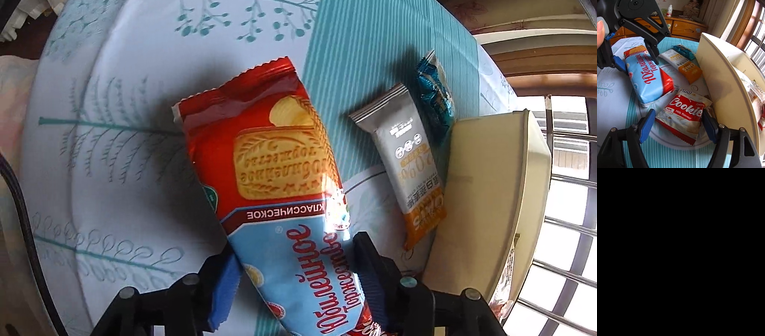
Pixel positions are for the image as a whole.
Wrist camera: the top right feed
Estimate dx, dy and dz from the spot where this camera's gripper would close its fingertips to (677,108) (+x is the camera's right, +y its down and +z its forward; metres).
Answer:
(-0.002, -0.009, -0.014)

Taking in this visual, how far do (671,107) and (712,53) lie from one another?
138 mm

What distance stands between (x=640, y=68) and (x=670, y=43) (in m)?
0.214

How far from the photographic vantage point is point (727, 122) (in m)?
0.105

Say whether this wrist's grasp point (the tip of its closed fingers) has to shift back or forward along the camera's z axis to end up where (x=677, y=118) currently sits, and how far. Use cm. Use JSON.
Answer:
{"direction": "back", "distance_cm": 2.5}

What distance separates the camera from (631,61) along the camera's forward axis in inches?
5.10

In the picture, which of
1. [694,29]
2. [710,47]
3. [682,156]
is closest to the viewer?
[682,156]

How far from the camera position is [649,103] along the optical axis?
4.50 inches

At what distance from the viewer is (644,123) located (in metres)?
0.073

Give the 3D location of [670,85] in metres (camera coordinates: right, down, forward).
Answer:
(-0.016, 0.003, 0.124)

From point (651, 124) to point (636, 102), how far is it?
0.201 feet

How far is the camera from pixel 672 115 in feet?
0.342

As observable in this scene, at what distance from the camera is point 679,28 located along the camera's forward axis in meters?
0.624

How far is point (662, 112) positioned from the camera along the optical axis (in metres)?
0.108

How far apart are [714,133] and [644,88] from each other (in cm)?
10.5

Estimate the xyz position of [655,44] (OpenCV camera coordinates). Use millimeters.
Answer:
(-39, -63, 111)

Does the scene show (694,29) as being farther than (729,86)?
Yes

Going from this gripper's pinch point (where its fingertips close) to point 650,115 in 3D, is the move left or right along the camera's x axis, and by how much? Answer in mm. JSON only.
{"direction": "left", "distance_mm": 35}

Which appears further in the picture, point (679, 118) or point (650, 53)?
point (650, 53)

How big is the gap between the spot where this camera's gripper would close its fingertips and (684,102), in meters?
0.020

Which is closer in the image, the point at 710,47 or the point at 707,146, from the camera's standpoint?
the point at 707,146

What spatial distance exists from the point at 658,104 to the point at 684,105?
0.051 metres

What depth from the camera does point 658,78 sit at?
0.395 ft

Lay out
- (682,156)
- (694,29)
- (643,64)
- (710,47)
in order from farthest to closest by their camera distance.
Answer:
1. (694,29)
2. (710,47)
3. (643,64)
4. (682,156)

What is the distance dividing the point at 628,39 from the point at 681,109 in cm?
39.4

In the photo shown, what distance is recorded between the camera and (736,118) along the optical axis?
87 millimetres

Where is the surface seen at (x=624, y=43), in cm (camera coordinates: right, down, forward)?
(-24.3, -18.1, 24.4)
